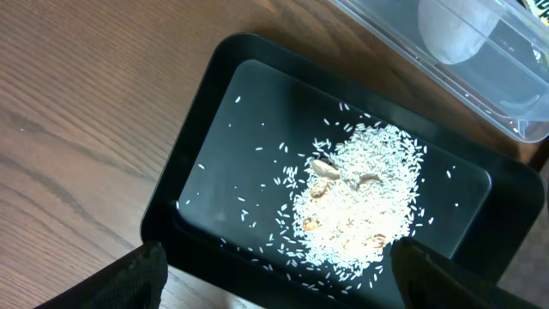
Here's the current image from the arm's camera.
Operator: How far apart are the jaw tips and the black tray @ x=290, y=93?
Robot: 16.9cm
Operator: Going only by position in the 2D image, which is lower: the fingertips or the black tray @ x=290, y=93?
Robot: the fingertips
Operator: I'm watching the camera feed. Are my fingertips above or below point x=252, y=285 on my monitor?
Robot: above
